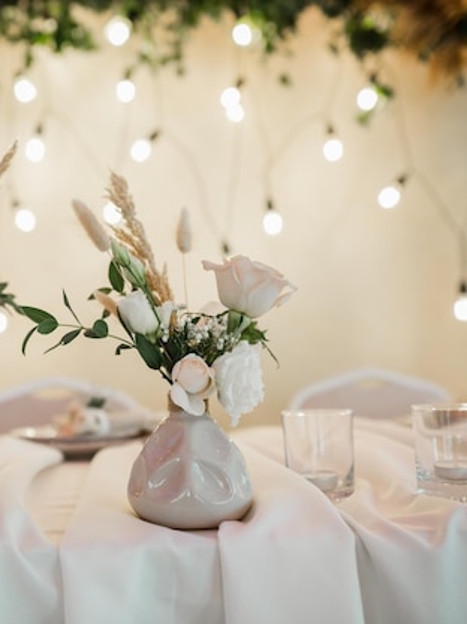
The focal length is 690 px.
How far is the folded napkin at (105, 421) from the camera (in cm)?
178.1
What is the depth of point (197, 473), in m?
0.939
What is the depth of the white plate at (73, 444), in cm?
165.4
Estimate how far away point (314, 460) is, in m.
1.093
